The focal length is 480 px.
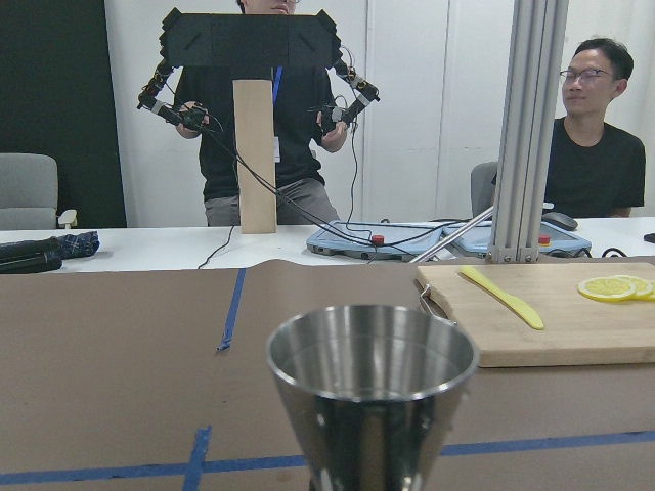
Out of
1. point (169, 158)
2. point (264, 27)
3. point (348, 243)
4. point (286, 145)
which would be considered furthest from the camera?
point (169, 158)

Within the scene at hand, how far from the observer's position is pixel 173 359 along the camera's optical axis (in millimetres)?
438

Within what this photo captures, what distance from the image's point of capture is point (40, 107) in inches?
85.78

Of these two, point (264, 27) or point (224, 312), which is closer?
point (224, 312)

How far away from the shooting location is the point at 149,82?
1291mm

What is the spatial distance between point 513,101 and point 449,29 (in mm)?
2054

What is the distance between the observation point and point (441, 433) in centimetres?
18.9

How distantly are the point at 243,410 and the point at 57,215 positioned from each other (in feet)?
7.507

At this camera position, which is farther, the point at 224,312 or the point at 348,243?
the point at 348,243

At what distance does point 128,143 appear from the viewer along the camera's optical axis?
2.397 m

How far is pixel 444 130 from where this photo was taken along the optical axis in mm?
2574

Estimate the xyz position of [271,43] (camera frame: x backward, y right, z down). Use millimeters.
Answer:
(-1162, -137, -500)

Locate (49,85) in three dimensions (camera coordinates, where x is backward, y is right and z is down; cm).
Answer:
(-216.3, -127.0, -74.3)

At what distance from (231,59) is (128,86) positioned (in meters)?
1.408

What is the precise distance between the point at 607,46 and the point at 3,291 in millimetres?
1801

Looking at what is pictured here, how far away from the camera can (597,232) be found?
1.301m

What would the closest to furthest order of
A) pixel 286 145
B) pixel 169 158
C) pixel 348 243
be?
pixel 348 243
pixel 286 145
pixel 169 158

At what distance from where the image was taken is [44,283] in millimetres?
631

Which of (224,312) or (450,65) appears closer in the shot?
(224,312)

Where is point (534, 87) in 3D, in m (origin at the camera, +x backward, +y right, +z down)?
(-0.629, 0.273, -0.213)

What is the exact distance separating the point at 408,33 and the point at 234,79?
60.67 inches

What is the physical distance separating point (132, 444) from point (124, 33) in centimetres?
239.9

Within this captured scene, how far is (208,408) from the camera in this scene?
367mm
